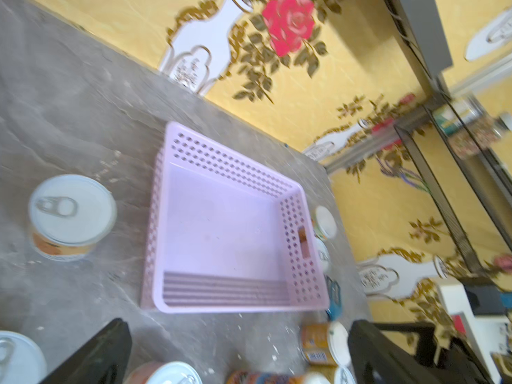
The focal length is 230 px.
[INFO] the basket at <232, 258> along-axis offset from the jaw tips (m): 0.28
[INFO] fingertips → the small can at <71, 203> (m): 0.23
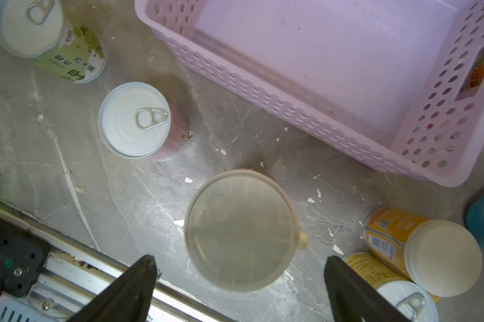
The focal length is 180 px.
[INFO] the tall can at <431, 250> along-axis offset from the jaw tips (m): 0.06
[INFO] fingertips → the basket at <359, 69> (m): 0.28
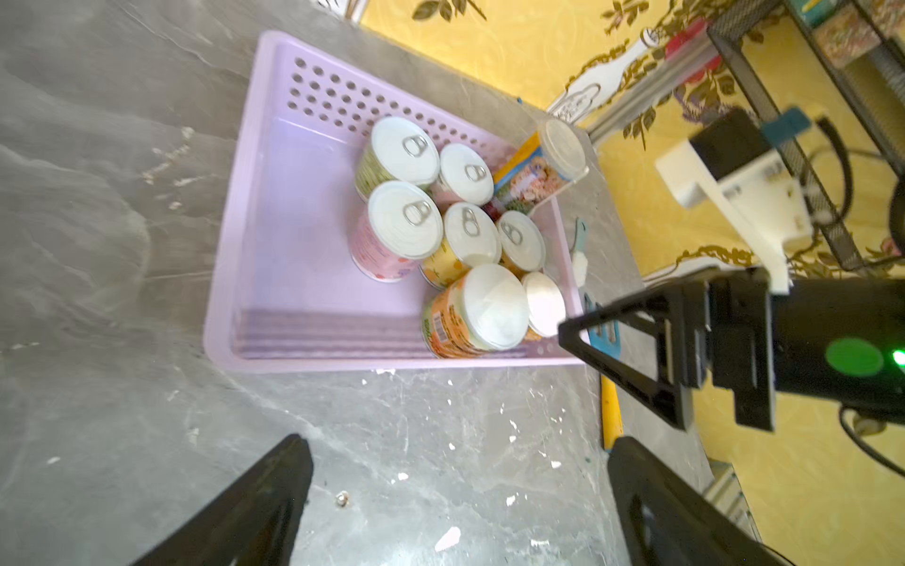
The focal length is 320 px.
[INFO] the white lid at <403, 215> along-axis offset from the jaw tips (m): 0.22
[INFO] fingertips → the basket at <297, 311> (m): 0.22
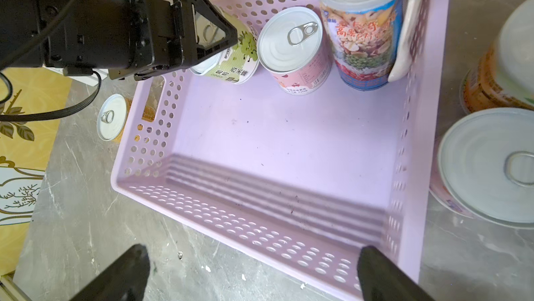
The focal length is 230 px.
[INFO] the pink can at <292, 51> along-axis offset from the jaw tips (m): 0.19
